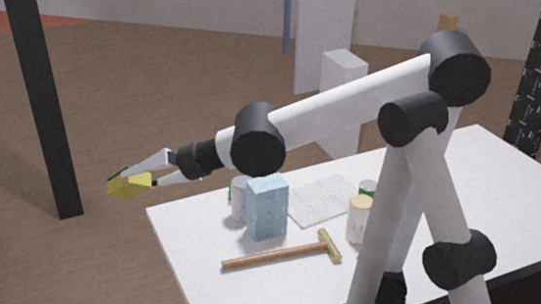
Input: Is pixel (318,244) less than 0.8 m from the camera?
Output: Nope
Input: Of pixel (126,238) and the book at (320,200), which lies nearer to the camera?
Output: The book at (320,200)
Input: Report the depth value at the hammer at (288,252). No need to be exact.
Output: 1.4 m
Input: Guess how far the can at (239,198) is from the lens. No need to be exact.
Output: 1.5 m
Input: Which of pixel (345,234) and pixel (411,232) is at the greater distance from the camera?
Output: Pixel (345,234)
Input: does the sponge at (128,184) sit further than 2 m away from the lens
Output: Nope
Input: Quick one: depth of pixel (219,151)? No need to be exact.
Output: 1.0 m
